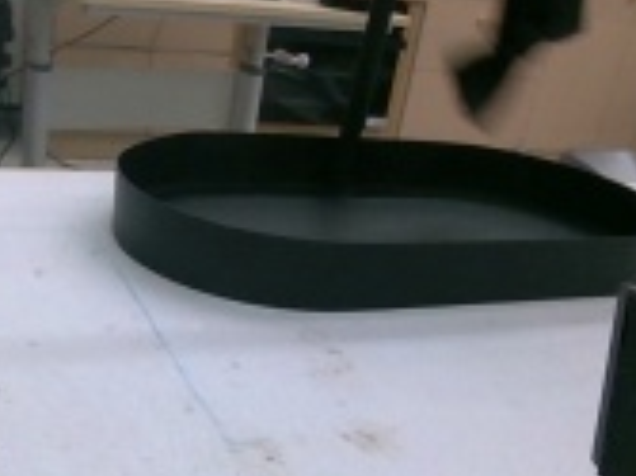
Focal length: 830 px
Out of the point at column 272, row 409 and the post at column 386, row 20, the one further from the camera is the post at column 386, row 20.
Out of the point at column 359, row 112 and the point at column 97, row 78, the one further from the camera is the point at column 97, row 78.
Out of the point at column 188, row 276 and the point at column 161, row 439, the one further from the camera is the point at column 188, row 276.
Out of the point at column 413, row 470 and the point at column 428, row 47, the one further from the camera is the point at column 428, row 47.
A string stretched from the post at column 386, row 20 to the point at column 161, row 439 would measure 29 centimeters.
